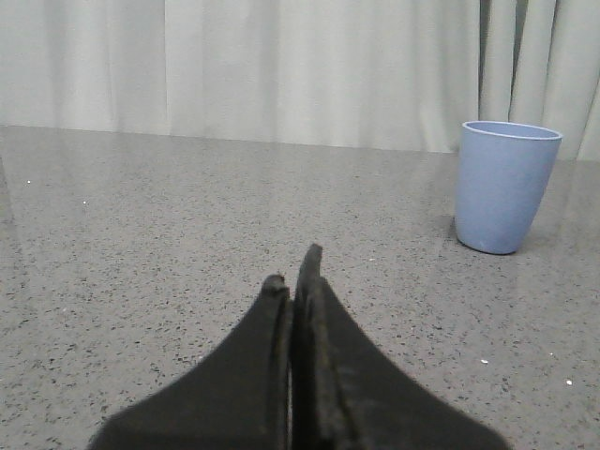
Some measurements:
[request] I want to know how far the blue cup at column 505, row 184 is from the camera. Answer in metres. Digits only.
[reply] 0.373
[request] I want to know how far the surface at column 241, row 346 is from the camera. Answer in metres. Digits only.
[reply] 0.083
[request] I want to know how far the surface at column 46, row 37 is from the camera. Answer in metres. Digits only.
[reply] 0.728
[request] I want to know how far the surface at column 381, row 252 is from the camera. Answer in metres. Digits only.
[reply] 0.395
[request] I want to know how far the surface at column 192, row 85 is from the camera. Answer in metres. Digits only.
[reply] 0.751
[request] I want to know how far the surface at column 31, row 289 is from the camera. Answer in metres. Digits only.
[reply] 0.307
